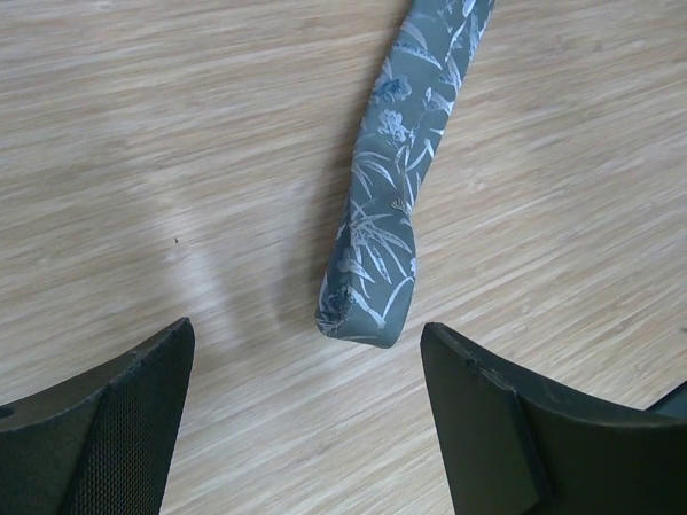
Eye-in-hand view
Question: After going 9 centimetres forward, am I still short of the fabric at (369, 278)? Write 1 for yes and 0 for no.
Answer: 0

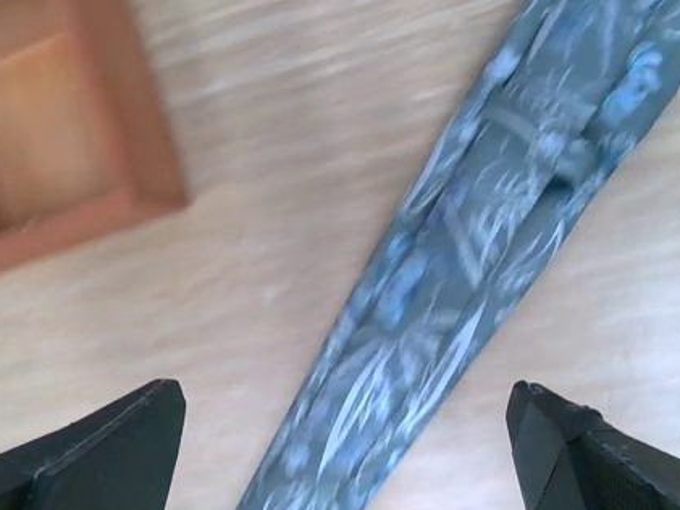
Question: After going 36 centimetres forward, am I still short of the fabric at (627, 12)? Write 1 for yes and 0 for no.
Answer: 0

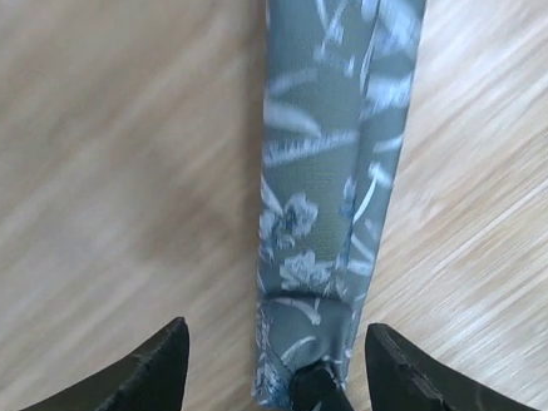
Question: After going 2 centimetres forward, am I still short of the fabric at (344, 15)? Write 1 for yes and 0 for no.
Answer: 1

